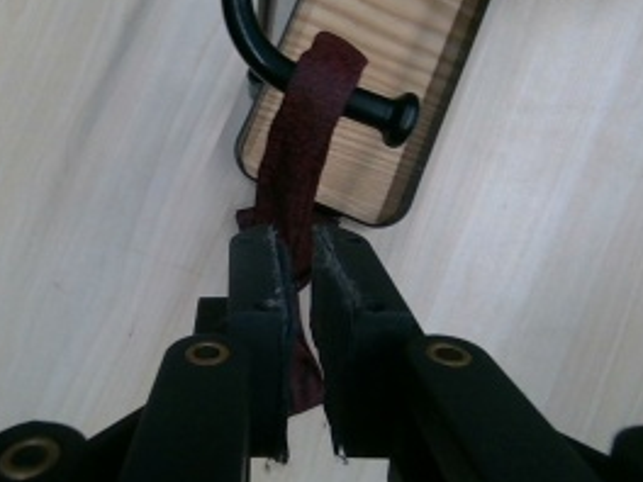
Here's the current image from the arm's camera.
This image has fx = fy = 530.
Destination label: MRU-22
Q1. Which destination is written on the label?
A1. MRU-22

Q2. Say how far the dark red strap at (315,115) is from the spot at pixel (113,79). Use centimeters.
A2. Approx. 24.4 centimeters.

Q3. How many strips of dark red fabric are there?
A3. One

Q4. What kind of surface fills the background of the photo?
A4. A pale, wood-grain surface

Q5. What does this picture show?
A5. A black gripper holds a dark red strip of fabric that is looped over a black hook on a wooden board with a dark edge.

